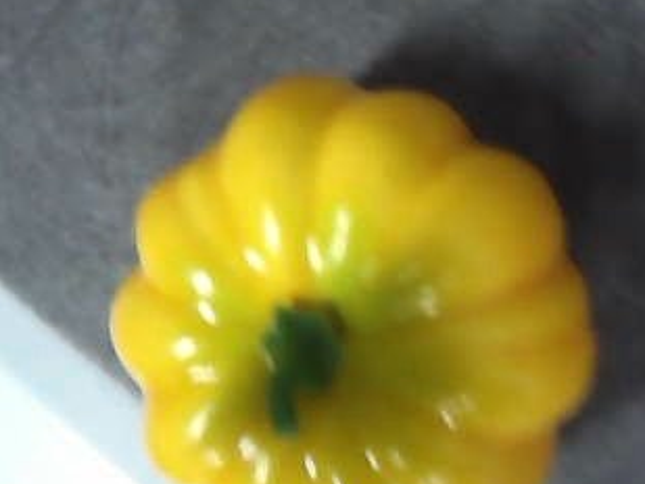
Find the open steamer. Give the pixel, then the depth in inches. not visible
What's the distance to the pumpkin at [360, 326] from the camera position (inches)? Leave out the unit. 5.4
